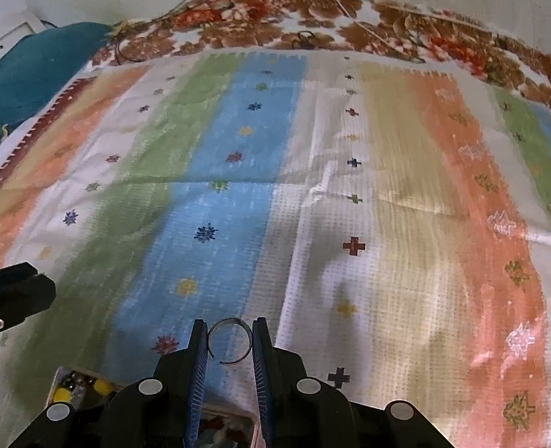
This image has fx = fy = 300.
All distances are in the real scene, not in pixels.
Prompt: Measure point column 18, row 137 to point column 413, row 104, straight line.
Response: 81.0 centimeters

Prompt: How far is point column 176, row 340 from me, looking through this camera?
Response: 22.9 centimeters

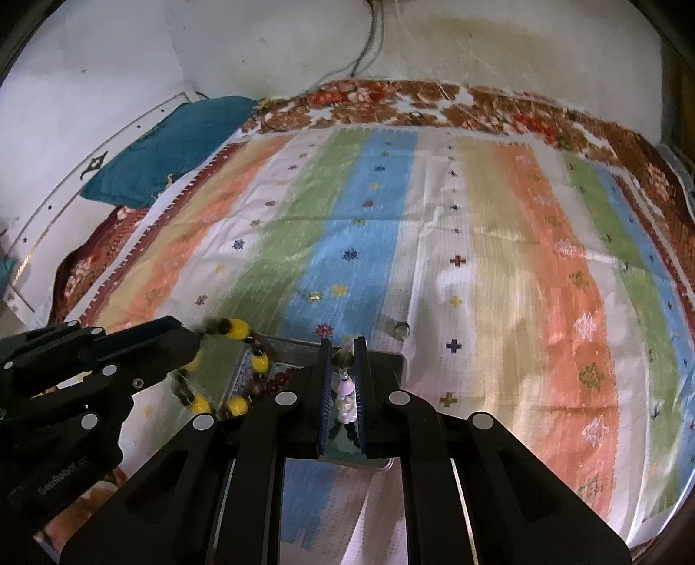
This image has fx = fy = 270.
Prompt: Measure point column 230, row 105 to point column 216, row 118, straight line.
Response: 10.0 centimeters

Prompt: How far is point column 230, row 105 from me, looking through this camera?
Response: 77.0 centimeters

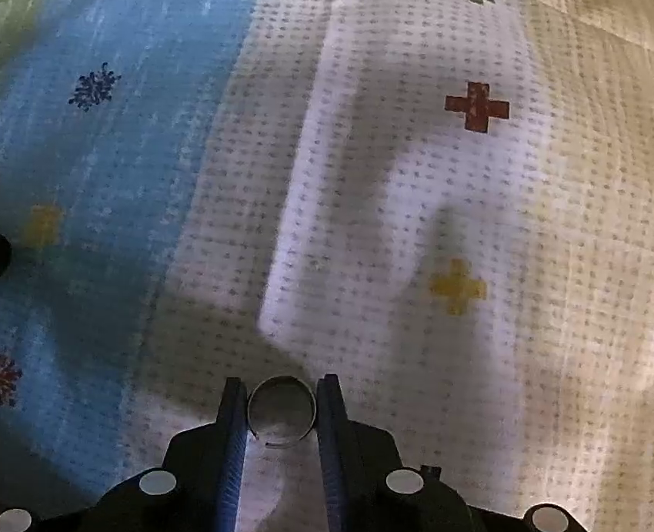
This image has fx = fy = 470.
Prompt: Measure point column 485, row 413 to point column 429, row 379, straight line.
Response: 1.9 centimeters

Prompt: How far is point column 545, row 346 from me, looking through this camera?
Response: 12.5 centimeters

